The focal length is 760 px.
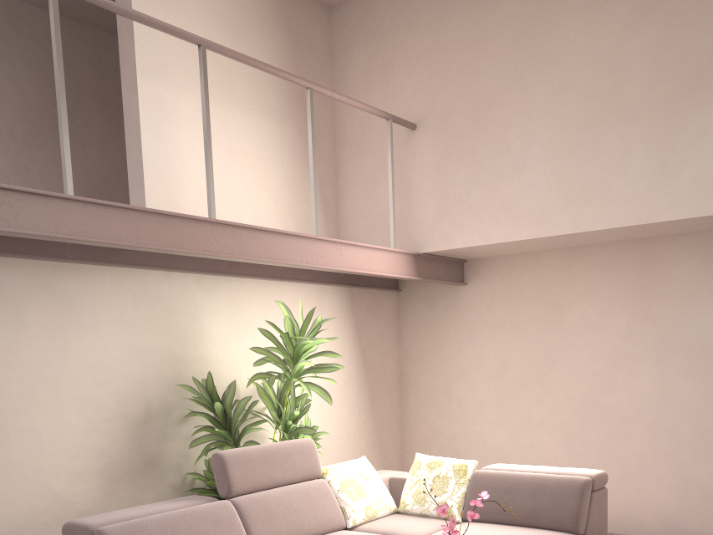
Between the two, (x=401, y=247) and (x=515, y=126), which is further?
(x=401, y=247)

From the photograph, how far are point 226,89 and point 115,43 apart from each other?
1.95 meters

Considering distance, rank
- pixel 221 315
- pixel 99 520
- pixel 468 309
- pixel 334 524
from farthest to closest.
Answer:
1. pixel 468 309
2. pixel 221 315
3. pixel 334 524
4. pixel 99 520

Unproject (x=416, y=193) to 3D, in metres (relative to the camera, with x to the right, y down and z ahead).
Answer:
(0.47, -0.55, 6.17)

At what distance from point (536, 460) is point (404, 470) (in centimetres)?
135

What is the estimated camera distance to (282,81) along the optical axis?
6304mm

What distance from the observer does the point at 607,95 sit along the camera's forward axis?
528 centimetres

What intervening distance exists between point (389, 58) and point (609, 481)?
3.72 metres

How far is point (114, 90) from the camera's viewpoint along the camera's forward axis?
23.6 feet

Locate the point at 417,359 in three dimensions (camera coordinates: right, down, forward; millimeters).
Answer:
(550, 815, 6860)

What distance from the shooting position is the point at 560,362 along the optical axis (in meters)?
6.00

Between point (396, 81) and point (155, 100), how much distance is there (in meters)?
1.95

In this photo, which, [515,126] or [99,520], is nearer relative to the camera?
[99,520]

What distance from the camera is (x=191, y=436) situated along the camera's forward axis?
16.5 ft

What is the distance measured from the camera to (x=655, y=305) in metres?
5.58

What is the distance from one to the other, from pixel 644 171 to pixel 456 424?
8.65ft

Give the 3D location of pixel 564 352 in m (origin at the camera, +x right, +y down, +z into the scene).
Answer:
(1.66, 0.66, 5.98)

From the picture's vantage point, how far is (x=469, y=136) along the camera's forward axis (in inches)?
233

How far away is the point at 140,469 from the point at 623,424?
3540 millimetres

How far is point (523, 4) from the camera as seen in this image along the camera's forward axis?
5729mm

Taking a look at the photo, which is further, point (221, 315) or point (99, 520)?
point (221, 315)

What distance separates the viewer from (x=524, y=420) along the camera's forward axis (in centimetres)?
614

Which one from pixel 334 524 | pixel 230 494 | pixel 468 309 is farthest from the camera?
pixel 468 309
